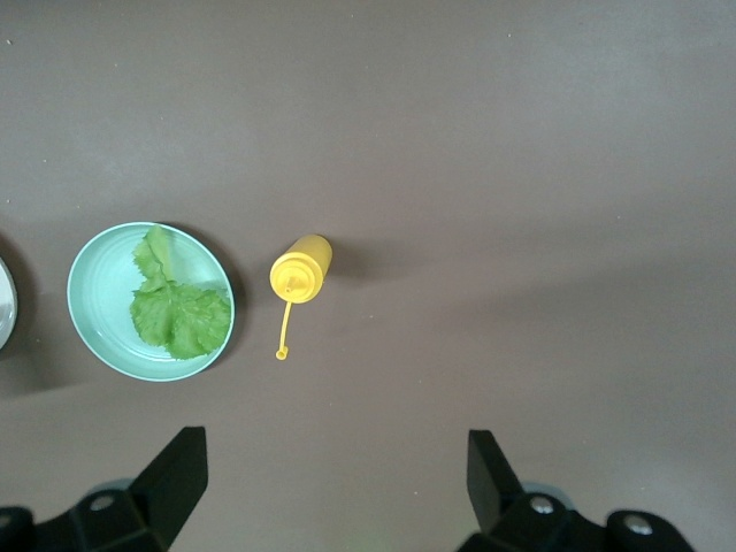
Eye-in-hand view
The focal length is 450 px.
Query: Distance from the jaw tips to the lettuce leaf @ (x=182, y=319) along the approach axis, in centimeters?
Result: It's 37.9 cm.
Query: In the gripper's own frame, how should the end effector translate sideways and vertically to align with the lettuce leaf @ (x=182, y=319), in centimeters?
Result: Go 21.6 cm left and 3.4 cm down.
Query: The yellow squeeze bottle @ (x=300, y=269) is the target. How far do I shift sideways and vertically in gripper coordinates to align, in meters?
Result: It's 0.049 m left and 0.040 m up.
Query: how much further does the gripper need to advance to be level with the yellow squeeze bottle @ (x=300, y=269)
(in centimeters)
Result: Around 23.7 cm to go.
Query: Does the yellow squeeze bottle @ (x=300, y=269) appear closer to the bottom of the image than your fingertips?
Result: No.
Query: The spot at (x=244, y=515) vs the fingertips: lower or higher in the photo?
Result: The spot at (x=244, y=515) is lower in the photo.
